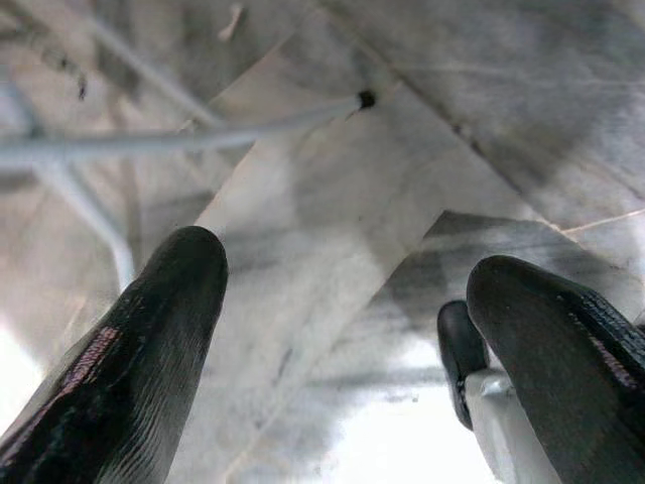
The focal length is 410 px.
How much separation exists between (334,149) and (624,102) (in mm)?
455

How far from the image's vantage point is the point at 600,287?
2.015 ft

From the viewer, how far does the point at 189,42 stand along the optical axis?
2.443 ft

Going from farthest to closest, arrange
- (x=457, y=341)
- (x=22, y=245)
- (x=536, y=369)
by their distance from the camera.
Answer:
(x=22, y=245), (x=457, y=341), (x=536, y=369)

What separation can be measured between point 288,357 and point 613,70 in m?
0.683

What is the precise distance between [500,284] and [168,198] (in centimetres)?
70.3

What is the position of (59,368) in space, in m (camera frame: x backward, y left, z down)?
(-0.058, 0.038, 0.019)

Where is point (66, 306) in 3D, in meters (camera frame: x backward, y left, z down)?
(-0.739, 0.467, 0.129)

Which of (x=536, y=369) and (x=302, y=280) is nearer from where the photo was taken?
(x=536, y=369)

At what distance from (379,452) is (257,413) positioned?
0.203m

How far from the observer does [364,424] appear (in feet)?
2.100

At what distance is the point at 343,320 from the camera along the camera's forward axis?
657mm

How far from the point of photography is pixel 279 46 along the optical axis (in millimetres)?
710

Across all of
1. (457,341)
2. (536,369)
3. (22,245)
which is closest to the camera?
(536,369)

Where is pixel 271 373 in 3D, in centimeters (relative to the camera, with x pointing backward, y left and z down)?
(-66.7, 8.6, 22.5)

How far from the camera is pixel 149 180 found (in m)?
0.726

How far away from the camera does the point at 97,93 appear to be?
76.8cm

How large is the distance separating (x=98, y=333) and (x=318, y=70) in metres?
0.699

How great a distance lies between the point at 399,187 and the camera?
66.1 centimetres

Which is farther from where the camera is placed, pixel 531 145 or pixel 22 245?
pixel 22 245

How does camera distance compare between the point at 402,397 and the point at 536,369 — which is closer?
the point at 536,369

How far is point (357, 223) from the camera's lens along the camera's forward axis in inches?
26.22

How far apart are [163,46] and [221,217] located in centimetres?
34.1
